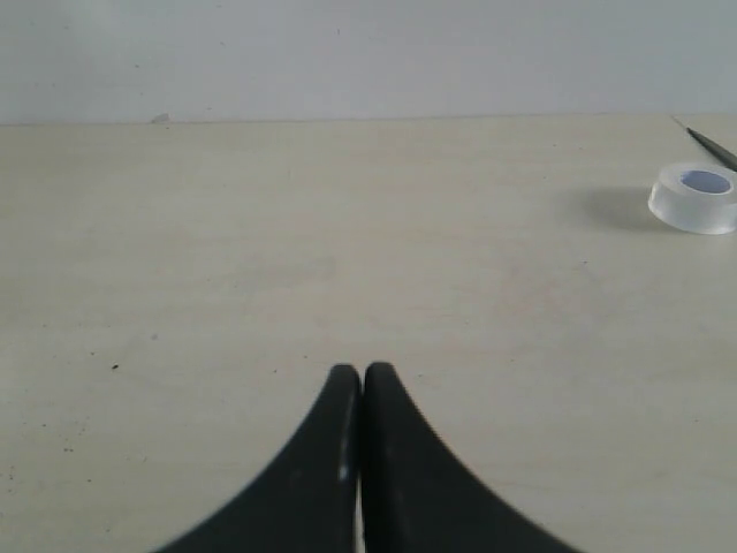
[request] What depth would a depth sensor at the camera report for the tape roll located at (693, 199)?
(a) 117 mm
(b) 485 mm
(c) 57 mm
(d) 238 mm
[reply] (b) 485 mm
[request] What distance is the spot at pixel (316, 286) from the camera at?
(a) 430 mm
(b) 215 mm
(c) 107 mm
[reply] (a) 430 mm
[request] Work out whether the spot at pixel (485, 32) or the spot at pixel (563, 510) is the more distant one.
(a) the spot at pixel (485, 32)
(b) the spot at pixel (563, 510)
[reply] (a) the spot at pixel (485, 32)
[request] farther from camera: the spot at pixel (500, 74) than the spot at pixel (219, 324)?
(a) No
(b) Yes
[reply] (b) Yes
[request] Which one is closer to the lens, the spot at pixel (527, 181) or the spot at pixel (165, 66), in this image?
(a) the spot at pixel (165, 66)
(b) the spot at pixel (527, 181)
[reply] (b) the spot at pixel (527, 181)
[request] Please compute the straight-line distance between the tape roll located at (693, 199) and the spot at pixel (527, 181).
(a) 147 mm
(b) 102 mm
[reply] (a) 147 mm
